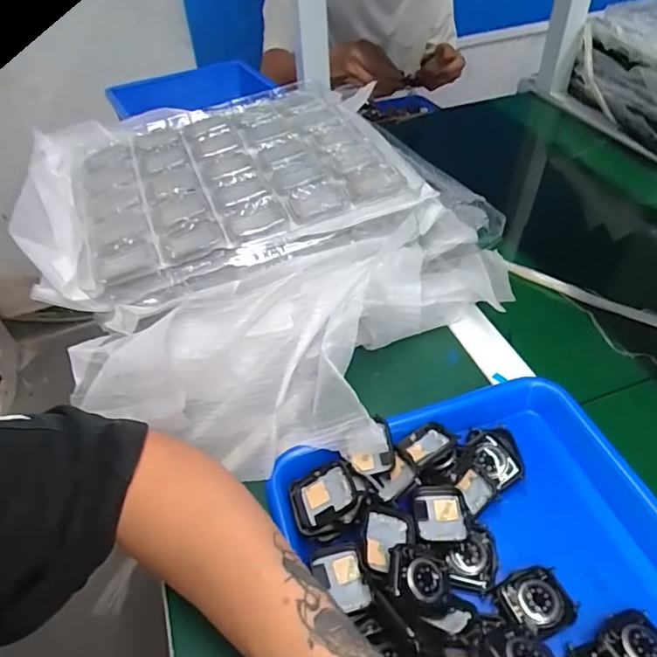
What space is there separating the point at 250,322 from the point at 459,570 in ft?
0.75

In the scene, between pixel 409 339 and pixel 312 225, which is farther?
pixel 409 339

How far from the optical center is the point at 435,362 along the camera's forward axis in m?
0.48

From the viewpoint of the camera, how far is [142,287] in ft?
1.33

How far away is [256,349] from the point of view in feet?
1.33

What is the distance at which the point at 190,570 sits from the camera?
11.25 inches

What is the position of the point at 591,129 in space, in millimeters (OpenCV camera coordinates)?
(417, -316, 801)

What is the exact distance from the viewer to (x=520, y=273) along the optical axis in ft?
1.81

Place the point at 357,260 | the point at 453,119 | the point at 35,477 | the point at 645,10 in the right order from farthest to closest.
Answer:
the point at 453,119
the point at 645,10
the point at 357,260
the point at 35,477

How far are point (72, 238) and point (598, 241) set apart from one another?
2.639ft

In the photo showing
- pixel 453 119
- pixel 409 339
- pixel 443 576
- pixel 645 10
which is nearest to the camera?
pixel 443 576

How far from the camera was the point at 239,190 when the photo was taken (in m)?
0.47

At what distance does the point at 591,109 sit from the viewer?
31.90 inches

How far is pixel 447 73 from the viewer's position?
99.5 centimetres

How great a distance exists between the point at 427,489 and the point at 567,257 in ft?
2.30

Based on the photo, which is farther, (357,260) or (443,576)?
(357,260)

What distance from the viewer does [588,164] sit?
83.4 centimetres

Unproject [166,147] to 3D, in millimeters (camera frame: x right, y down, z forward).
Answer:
(-172, -192, 535)

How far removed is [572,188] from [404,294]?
2.170 ft

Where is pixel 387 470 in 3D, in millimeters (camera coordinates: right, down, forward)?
(42, 102, 363)

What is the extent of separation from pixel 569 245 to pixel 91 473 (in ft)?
2.88

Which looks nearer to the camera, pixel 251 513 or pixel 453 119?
pixel 251 513

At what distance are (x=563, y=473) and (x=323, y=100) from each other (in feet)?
1.54
